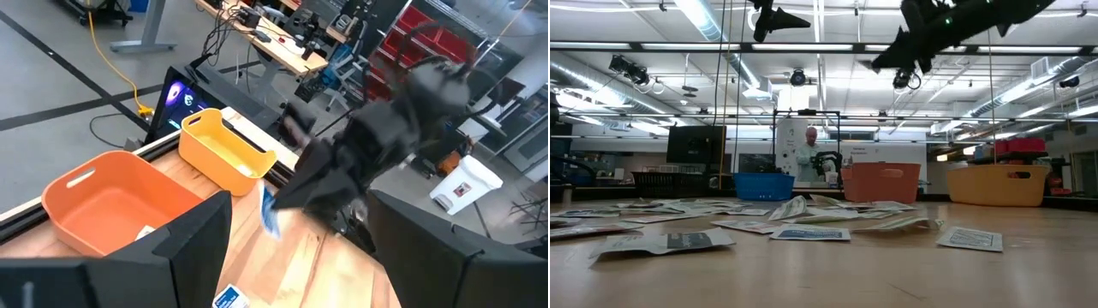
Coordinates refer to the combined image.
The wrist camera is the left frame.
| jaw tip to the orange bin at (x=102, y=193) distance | 17.5 inches |
